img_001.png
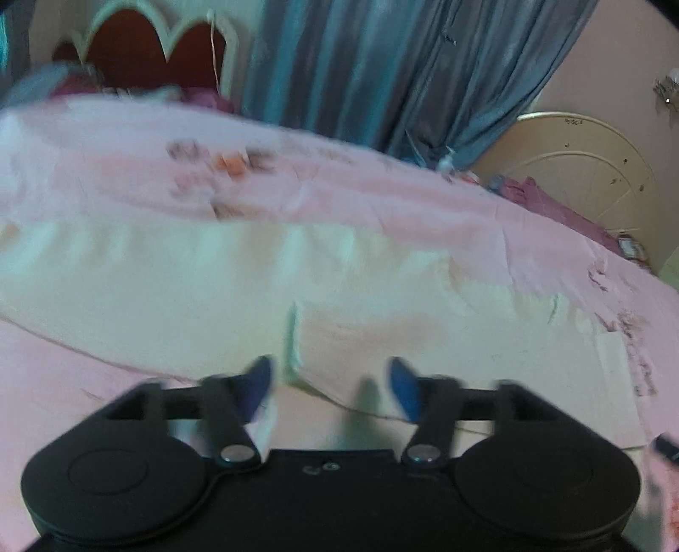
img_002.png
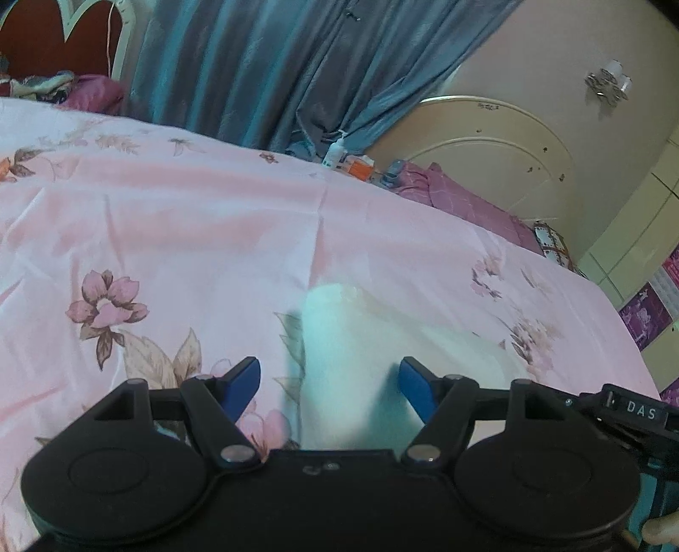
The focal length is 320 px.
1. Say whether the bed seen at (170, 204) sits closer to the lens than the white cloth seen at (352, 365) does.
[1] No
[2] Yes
1
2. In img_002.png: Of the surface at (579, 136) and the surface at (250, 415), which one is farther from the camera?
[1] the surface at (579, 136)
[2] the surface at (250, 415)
1
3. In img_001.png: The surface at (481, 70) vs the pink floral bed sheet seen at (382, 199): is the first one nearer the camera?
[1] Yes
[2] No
2
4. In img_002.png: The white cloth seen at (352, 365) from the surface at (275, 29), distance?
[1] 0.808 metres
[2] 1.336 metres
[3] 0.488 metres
2
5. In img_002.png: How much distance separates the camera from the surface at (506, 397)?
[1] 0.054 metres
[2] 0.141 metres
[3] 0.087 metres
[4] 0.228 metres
3
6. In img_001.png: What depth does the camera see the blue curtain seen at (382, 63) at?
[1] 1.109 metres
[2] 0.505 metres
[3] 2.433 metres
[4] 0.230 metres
1
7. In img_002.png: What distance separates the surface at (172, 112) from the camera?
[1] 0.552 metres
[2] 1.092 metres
2
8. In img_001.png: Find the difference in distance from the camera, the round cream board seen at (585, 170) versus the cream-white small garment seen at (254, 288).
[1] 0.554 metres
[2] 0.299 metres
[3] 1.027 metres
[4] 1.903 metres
3
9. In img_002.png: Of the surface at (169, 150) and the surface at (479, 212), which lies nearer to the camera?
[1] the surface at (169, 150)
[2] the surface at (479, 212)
1
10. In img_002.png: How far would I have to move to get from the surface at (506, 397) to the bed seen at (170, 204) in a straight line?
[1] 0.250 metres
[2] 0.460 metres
1
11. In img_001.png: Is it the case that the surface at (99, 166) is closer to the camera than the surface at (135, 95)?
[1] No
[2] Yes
2
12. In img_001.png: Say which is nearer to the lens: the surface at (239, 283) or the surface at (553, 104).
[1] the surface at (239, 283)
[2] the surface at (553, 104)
1
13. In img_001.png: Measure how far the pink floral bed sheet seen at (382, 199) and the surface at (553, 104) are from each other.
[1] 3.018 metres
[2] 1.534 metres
2
